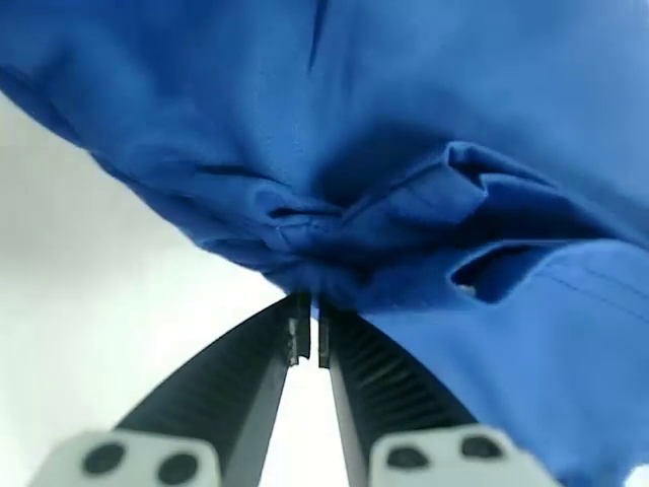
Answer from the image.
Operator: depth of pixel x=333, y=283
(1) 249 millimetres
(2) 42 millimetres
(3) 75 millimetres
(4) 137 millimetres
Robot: (4)
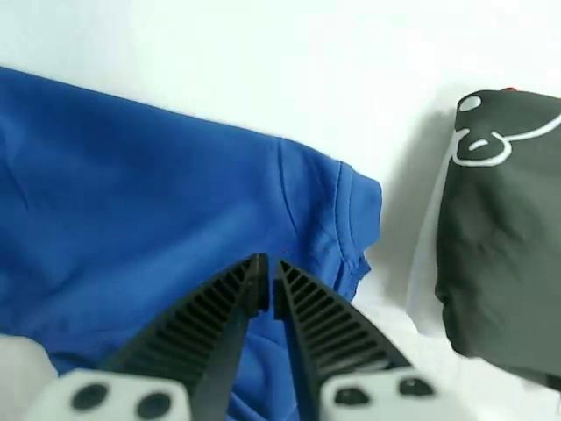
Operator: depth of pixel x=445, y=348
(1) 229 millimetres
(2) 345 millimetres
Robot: (1)
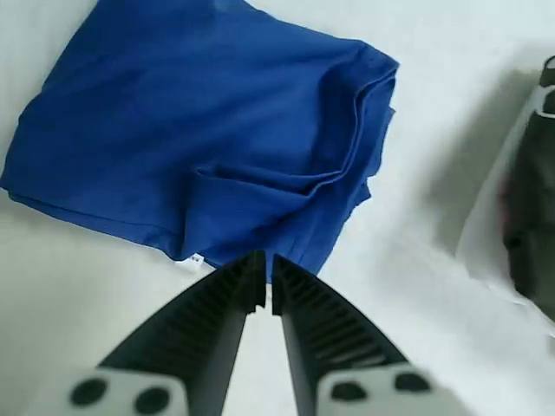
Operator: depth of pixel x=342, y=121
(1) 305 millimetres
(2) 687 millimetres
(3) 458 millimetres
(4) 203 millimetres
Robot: (4)
